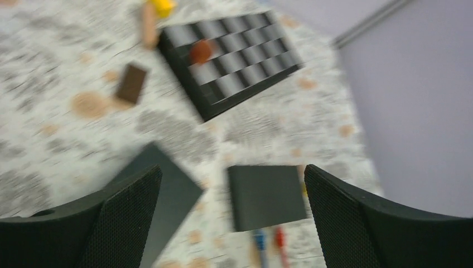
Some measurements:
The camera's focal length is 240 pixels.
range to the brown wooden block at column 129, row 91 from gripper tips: 24.1 centimetres.
